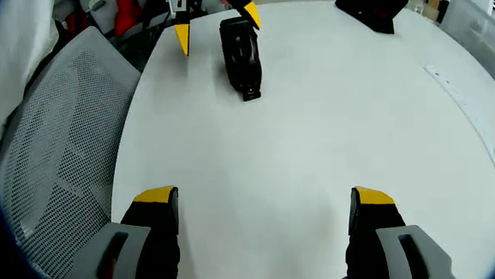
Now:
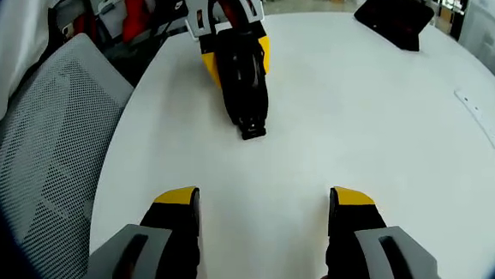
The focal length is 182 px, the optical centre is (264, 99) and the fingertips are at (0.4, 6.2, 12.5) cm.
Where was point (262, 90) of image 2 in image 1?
[258, 64]
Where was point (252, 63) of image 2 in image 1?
[249, 43]
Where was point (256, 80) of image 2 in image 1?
[252, 56]
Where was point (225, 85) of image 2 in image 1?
[230, 61]
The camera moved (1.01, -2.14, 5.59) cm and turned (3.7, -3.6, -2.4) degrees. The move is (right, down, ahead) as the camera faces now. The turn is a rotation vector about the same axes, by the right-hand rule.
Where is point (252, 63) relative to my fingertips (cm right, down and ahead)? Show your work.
Match in image 1: (249, 43)
Lens distortion: too large to triangulate
Depth by eye ≈ 16.7 cm
Right of the camera = (x - centre x) × depth / focal length = (252 - 264) × 16.7 / 182 = -1.1 cm
Down from the camera = (y - centre y) × depth / focal length = (63 - 99) × 16.7 / 182 = -3.3 cm
From the fingertips = (right, down, depth) - fingertips = (-1.1, -3.3, 16.7) - (0.4, 6.2, 12.5) = (-1.5, -9.5, 4.2) cm
Between the fingers? no
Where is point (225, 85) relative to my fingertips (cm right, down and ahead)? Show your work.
Match in image 1: (230, 61)
Lens distortion: small
With the camera's turn undone = (230, 61) rotated by (-3.7, 3.6, 2.4) degrees = (243, 72)
Parallax in x = 243 - 225 = 18 px
Pixels from centre = 243 - 264 = -21 px
Depth = (focal length × move right - pixels from centre × move ahead) / parallax = (182 × 1.01 - (-21) × 5.59) / 18 = (183.82 - (-117.39)) / 18 = 301.21 / 18 = 16.7 cm
Right of the camera = (x - centre x) × depth / focal length = (225 - 264) × 16.7 / 182 = -3.6 cm
Down from the camera = (y - centre y) × depth / focal length = (85 - 99) × 16.7 / 182 = -1.3 cm
From the fingertips = (right, down, depth) - fingertips = (-3.6, -1.3, 16.7) - (0.4, 6.2, 12.5) = (-4.0, -7.5, 4.2) cm
Between the fingers? no
